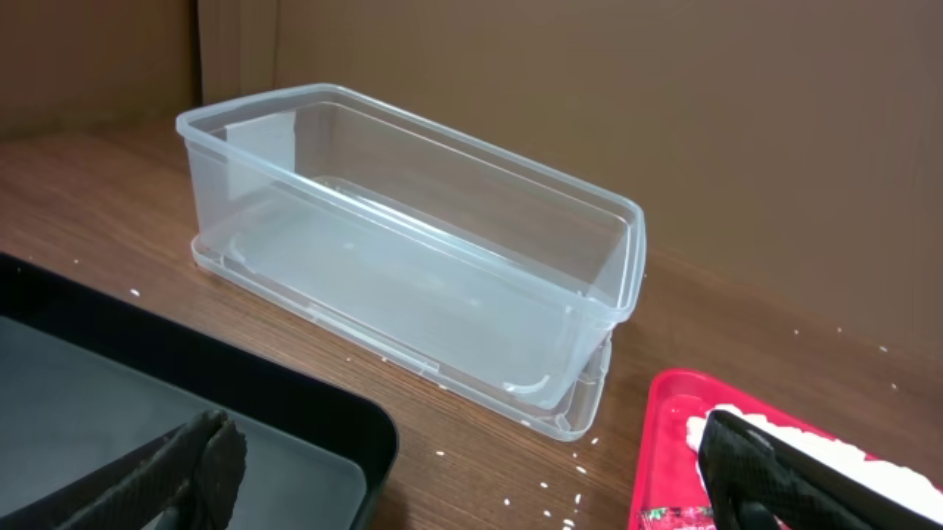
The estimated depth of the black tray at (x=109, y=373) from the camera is 26.5 centimeters.
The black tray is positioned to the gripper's left.
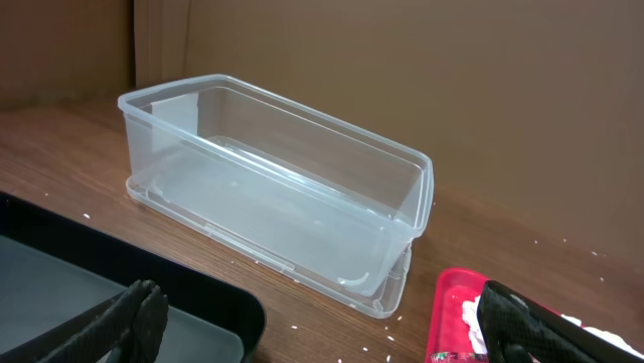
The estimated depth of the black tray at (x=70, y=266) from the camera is 26.9 centimeters.
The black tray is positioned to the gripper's left.
